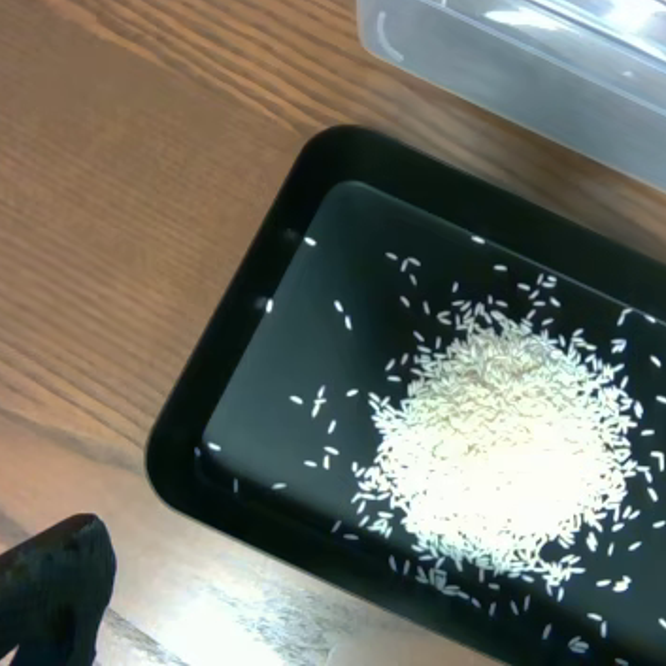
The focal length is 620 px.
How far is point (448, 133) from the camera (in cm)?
33.1
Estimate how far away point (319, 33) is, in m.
0.336
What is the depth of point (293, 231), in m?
0.305
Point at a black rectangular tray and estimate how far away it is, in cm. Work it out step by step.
Location: (374, 200)
Edge pixels: (412, 618), (591, 233)
Span in the image = √((591 - 412)² + (618 - 233)²) = 425 px
True span ≈ 19.8 cm
Distance = focal length × true span / span in the image = 620 × 19.8 / 425 = 28.9 cm
